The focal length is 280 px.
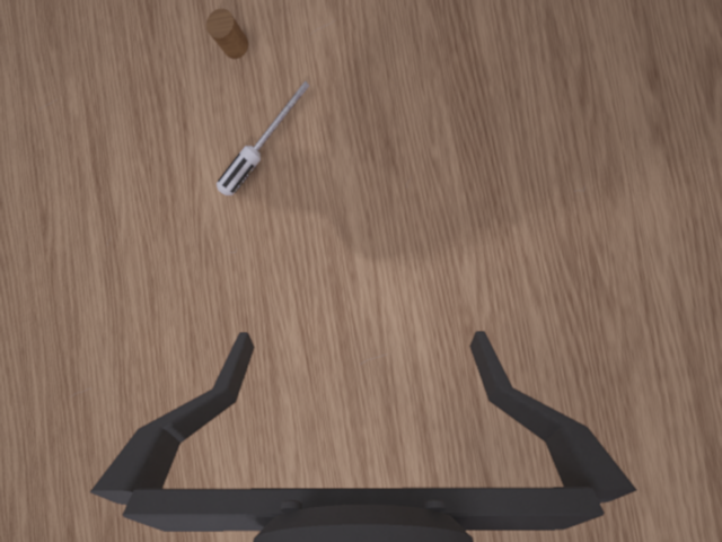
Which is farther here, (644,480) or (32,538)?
(32,538)

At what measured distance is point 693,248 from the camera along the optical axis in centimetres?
18.5

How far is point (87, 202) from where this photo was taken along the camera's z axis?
251mm

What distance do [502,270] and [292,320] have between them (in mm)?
160

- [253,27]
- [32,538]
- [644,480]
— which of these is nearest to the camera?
[644,480]

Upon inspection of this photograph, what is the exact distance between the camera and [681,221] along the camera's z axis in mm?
186

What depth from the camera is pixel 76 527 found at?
0.248 meters

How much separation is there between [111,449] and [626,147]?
461 millimetres

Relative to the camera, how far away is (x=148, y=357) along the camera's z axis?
0.240m

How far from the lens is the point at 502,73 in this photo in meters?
0.203

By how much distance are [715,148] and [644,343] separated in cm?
13.4

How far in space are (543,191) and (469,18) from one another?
0.137 meters

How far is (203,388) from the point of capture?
233mm

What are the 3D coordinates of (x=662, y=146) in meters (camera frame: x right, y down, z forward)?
(0.200, -0.082, 0.188)

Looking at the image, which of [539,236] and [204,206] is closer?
[539,236]

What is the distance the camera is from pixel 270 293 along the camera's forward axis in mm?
226

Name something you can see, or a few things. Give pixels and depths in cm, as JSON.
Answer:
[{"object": "cylinder", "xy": [227, 33], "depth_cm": 21.1}, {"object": "screwdriver", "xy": [251, 154], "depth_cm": 21.5}]

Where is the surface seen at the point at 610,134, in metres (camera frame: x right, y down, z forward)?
(0.169, -0.092, 0.193)
